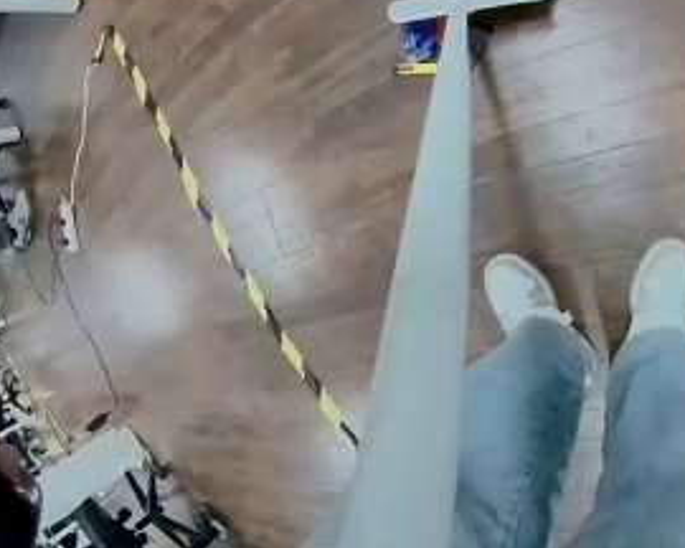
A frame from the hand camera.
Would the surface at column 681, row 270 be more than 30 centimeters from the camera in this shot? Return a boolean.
true

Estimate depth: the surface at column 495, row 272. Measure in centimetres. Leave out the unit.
61.0

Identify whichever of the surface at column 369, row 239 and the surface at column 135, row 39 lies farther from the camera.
surface at column 135, row 39

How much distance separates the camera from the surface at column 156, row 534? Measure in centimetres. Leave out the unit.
195.1

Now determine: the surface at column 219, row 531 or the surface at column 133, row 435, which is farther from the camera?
surface at column 133, row 435

